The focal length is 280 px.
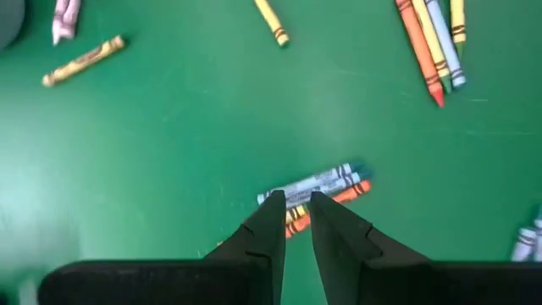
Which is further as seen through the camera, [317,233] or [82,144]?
[82,144]

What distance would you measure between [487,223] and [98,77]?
0.340 meters

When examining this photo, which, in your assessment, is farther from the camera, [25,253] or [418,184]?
[25,253]

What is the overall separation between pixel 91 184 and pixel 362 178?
0.753 feet

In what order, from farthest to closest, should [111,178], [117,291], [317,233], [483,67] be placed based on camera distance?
[111,178]
[483,67]
[317,233]
[117,291]

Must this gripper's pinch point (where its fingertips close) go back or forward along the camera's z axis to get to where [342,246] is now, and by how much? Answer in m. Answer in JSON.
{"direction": "back", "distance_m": 0.040}

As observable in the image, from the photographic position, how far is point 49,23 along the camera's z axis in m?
0.235

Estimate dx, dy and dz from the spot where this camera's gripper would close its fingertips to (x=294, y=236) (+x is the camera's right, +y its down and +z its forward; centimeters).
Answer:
(0.7, 4.8, 11.5)

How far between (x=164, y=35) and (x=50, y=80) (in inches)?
4.19

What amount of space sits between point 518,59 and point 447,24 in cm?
5.9

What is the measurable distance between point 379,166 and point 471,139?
0.073 metres

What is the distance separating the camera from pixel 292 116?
22.1 centimetres

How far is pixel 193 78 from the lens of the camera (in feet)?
0.744

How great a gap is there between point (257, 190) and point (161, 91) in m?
0.115

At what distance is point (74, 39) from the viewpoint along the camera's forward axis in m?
0.233

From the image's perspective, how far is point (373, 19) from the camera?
8.40 inches

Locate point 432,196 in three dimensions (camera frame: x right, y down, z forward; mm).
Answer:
(125, 32, 215)

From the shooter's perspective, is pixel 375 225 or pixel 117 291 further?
pixel 375 225

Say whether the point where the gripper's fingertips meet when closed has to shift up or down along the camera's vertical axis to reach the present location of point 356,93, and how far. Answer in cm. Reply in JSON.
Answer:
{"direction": "up", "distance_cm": 6.8}

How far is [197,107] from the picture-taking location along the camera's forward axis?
8.94 inches

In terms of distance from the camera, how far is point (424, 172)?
0.214m

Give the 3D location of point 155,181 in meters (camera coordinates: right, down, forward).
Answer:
(-0.100, 0.023, 0.232)

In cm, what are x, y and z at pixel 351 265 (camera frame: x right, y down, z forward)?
(1.9, 2.6, 6.5)

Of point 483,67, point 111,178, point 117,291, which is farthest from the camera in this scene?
point 111,178

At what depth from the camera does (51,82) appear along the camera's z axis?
0.232m

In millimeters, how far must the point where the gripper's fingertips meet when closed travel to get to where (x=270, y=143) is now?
118

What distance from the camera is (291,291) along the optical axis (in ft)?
0.741
